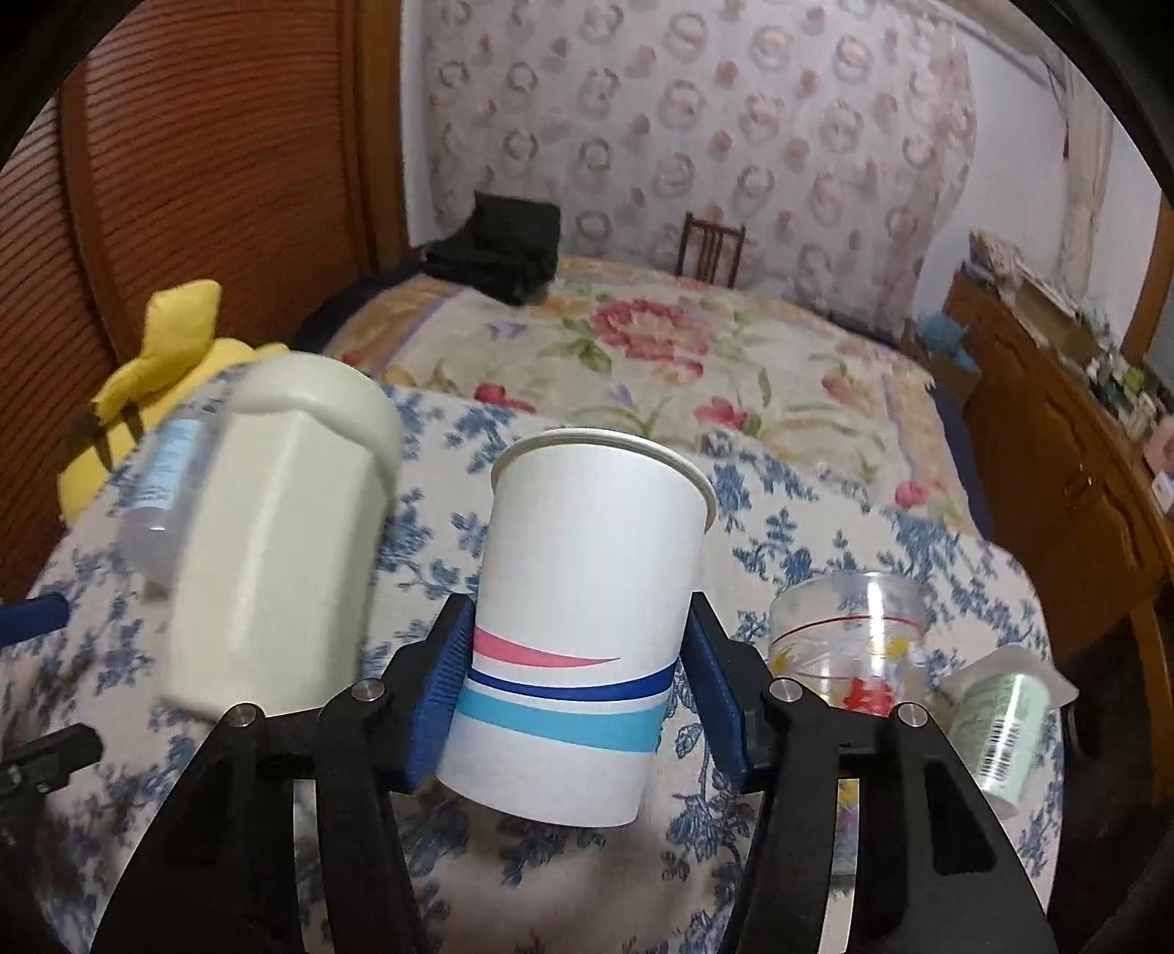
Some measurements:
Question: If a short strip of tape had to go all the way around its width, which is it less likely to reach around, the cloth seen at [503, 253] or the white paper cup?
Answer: the cloth

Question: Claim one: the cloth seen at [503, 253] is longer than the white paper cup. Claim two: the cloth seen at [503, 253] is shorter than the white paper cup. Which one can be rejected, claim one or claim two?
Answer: claim two

